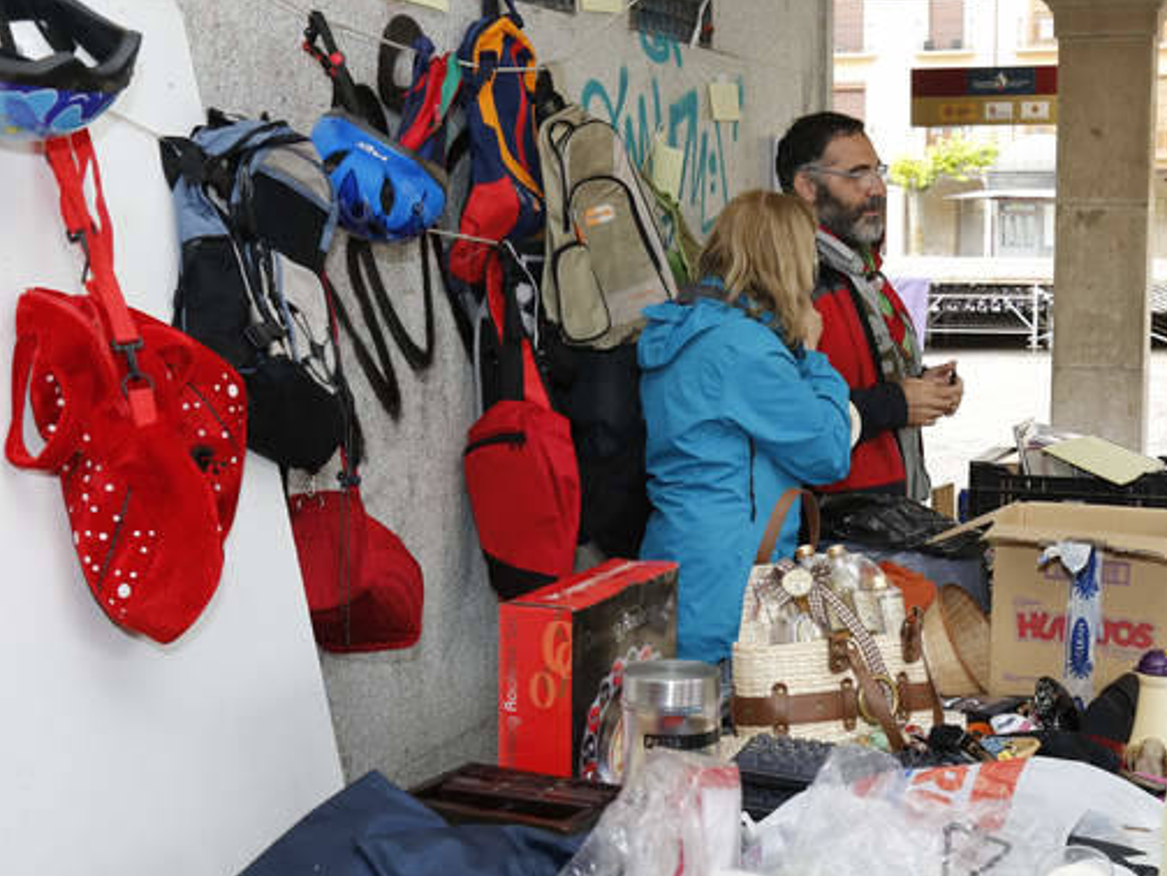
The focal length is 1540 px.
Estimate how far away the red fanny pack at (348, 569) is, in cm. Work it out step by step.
Edges: (356, 486), (356, 654)
Actual span ≈ 30.6 cm
Span in pixels = 654 − 486 = 168 px
Distance = focal length × actual span / span in pixels = 1540 × 30.6 / 168 = 280.5 cm
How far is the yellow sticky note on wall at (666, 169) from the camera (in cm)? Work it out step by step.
Edges: (659, 138), (675, 199)
Actual span ≈ 18.3 cm
Span in pixels = √((675 − 659)² + (199 − 138)²) = 63 px
Distance = focal length × actual span / span in pixels = 1540 × 18.3 / 63 = 447.3 cm
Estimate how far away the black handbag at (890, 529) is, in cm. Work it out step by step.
Edges: (820, 521), (979, 533)
Actual span ≈ 38.3 cm
Span in pixels = √((979 − 820)² + (533 − 521)²) = 159 px
Distance = focal length × actual span / span in pixels = 1540 × 38.3 / 159 = 371.0 cm
